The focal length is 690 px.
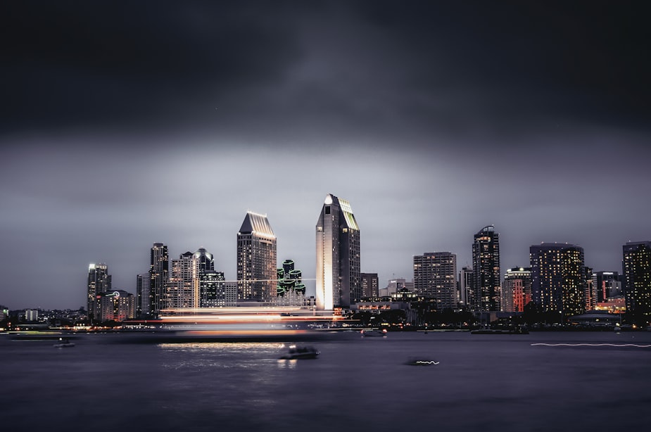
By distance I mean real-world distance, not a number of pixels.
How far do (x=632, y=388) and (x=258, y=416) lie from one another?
43084mm

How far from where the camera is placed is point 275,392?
70383 mm

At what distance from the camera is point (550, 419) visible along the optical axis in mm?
52340

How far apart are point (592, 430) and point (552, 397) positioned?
17212 mm

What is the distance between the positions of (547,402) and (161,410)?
33846mm

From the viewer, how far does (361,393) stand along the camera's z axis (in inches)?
2701

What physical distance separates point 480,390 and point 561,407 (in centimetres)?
1340

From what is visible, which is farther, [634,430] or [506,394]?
[506,394]

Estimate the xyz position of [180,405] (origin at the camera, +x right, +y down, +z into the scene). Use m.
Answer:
(-12.69, 16.61, 60.24)

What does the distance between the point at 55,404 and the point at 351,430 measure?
2997cm

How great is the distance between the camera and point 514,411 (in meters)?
55.9

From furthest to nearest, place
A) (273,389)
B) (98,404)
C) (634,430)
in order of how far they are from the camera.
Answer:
(273,389) > (98,404) > (634,430)

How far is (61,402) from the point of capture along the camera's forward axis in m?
63.6

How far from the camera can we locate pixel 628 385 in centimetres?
7724

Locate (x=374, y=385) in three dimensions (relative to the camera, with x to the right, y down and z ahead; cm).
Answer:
(544, 1871, 7625)

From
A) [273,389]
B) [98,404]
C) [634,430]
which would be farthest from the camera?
[273,389]

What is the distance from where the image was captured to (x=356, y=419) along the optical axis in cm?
5231

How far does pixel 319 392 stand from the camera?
230 feet

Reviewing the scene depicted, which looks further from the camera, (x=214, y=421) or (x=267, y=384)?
(x=267, y=384)

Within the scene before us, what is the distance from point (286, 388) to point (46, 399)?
24058 millimetres

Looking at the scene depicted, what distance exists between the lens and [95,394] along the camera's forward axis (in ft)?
227

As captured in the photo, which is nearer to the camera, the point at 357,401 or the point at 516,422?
the point at 516,422

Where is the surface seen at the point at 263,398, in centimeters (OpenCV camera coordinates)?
(-587, 1732, 6531)
